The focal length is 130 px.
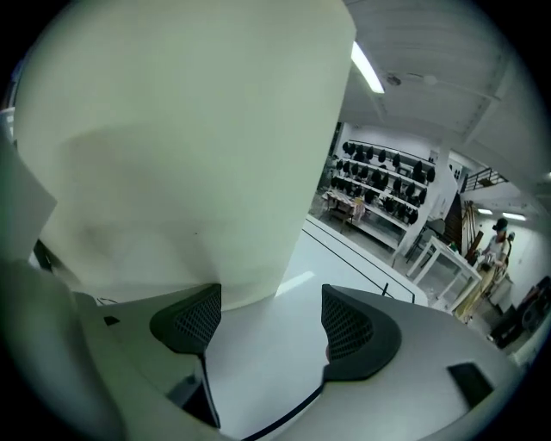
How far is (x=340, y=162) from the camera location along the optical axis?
259.8 cm

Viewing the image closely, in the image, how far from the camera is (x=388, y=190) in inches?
79.30

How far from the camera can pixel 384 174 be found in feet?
6.488

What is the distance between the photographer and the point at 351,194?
8.633 ft

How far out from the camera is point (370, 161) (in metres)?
2.196

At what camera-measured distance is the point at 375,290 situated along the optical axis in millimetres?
217

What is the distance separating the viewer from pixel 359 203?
201.5 cm
